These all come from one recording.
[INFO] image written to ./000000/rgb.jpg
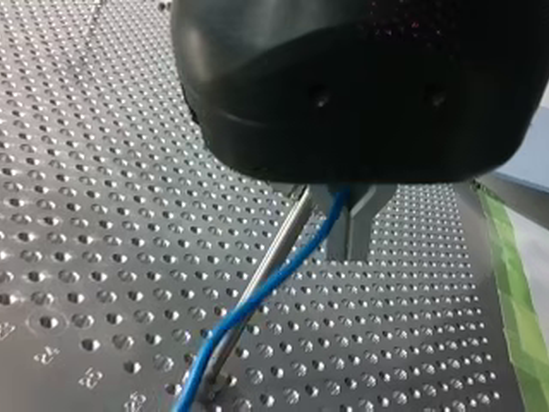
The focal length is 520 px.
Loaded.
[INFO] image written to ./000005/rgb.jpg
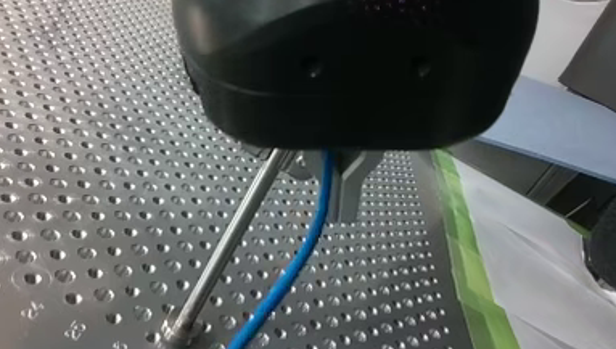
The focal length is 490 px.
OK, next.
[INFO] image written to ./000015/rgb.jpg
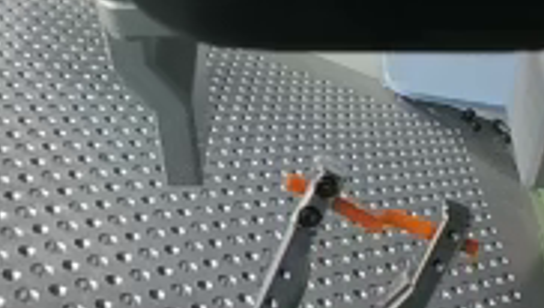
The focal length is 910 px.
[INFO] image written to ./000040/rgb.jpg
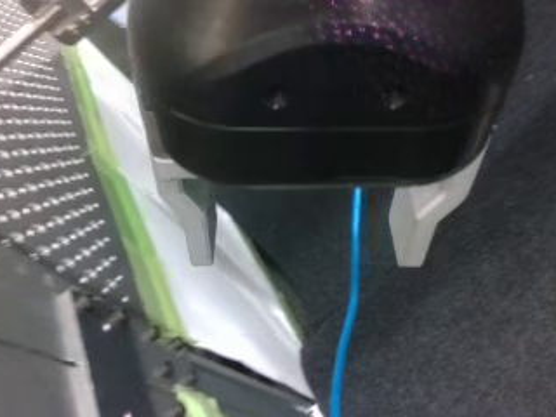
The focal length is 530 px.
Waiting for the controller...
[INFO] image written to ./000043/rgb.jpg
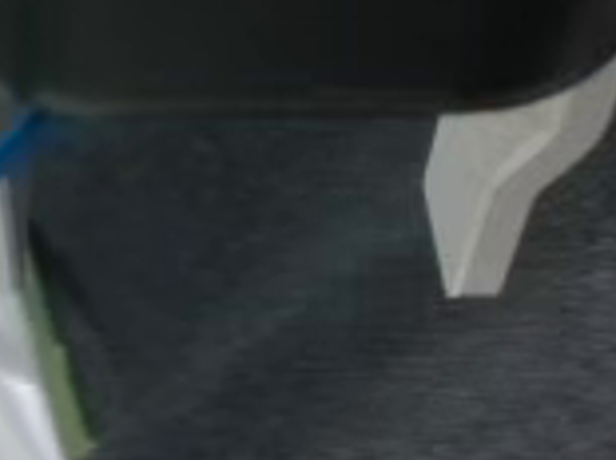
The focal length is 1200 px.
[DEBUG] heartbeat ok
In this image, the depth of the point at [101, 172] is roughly 798 mm.
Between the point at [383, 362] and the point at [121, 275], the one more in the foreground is the point at [383, 362].
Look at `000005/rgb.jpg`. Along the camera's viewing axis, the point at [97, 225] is 267 mm out.
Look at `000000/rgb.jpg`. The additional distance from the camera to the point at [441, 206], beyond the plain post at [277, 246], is 408 mm.
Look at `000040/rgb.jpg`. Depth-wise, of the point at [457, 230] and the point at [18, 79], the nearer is the point at [18, 79].
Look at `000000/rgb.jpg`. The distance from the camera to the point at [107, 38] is 560 mm.
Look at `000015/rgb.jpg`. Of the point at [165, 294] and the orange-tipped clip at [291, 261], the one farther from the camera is the point at [165, 294].
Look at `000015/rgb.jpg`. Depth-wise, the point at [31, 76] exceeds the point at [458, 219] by 398 mm.
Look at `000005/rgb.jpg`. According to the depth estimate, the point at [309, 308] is 298 mm from the camera.
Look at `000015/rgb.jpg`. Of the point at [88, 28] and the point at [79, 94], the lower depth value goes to the point at [79, 94].
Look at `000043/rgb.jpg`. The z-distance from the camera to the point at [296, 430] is 501 mm.
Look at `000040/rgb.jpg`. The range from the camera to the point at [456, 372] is 604 mm.
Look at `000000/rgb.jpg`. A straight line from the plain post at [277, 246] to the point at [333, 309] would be 146 mm long.
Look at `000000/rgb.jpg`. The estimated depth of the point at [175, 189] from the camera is 366 mm.
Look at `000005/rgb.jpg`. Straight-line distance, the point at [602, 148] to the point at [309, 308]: 843 mm.
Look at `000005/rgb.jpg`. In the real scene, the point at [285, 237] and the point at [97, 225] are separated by 132 mm, point to point.
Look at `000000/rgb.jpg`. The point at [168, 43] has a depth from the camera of 648 mm.
